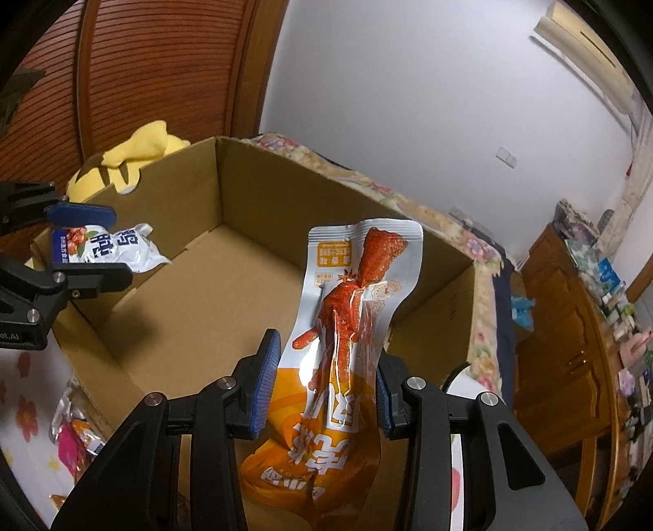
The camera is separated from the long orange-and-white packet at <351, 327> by 11 cm.
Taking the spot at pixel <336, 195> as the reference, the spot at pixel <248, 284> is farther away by 5 cm.
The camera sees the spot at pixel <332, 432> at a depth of 9 cm.
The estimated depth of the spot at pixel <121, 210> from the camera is 18 cm.
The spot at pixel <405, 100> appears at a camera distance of 139 cm.
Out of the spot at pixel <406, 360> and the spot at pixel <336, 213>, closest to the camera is the spot at pixel <406, 360>.
